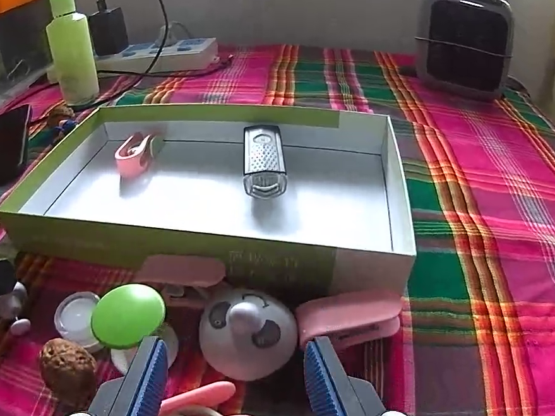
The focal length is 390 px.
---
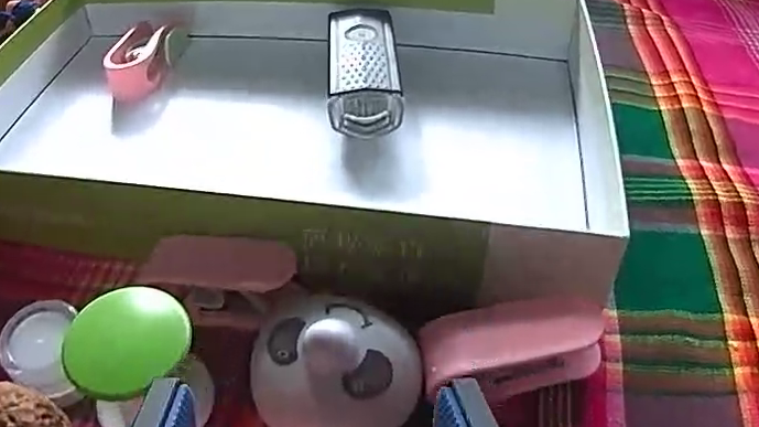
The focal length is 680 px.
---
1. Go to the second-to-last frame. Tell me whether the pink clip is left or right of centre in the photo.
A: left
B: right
A
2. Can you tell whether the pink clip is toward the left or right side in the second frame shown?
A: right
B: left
B
